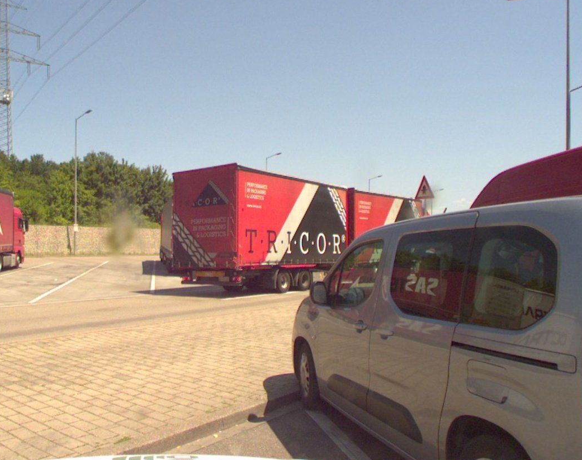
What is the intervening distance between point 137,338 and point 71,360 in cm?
172

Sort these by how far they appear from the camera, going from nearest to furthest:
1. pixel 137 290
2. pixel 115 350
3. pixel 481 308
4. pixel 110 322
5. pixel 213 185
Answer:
pixel 481 308, pixel 115 350, pixel 110 322, pixel 213 185, pixel 137 290

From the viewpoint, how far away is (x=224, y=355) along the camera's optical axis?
715 centimetres

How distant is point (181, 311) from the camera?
12.7 meters

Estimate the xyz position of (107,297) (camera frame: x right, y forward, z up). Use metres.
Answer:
(-5.90, 16.53, -2.11)

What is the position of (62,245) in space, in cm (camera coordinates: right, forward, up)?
(-2006, 4436, -127)

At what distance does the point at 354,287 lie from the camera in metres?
4.83

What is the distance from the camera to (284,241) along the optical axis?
19.0 meters

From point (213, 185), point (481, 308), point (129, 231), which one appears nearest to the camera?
point (481, 308)

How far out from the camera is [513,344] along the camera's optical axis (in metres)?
2.73

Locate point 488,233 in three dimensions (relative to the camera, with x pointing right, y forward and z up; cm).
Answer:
(91, 302, -2)

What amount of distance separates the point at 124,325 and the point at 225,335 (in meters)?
2.50

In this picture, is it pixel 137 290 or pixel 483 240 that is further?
pixel 137 290

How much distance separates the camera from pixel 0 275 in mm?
22231

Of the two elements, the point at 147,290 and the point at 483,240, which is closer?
the point at 483,240

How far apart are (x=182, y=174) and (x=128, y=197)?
132 ft

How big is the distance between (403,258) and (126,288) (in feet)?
56.6

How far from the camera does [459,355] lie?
3.02 metres

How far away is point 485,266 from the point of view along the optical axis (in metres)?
3.22

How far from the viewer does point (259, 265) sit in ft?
58.0

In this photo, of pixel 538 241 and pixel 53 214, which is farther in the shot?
pixel 53 214

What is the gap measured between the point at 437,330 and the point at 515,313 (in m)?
0.60

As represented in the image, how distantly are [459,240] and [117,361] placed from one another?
4569mm
